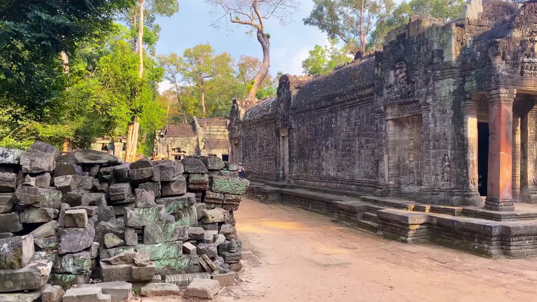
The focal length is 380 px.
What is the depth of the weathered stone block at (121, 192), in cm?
597.3
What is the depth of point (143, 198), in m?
5.516
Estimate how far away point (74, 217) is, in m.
4.859
